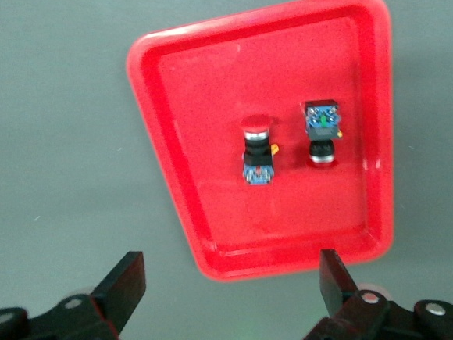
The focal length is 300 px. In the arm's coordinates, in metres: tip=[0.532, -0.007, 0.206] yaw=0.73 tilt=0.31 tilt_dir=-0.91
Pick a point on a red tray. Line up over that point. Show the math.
Red tray: at (201, 76)
Going straight down, the gripper lands at: (245, 145)
Error right in the picture: about -0.048 m
Error up in the picture: about 0.074 m
Picture right, in the arm's axes = (cos(yaw), sin(yaw)) = (cos(0.73), sin(0.73)) = (0.745, 0.667)
Picture up, in the arm's axes = (-sin(yaw), cos(yaw)) = (-0.667, 0.745)
Move = error right * picture right + error up * picture up = -0.048 * (0.745, 0.667) + 0.074 * (-0.667, 0.745) = (-0.085, 0.023) m
Goal = tip + move = (0.532, -0.007) + (-0.085, 0.023) = (0.447, 0.016) m
Length of the move = sqrt((-0.085)^2 + 0.023^2) = 0.088 m
Lined up already (within 0.02 m)? 0.088 >= 0.02, so no
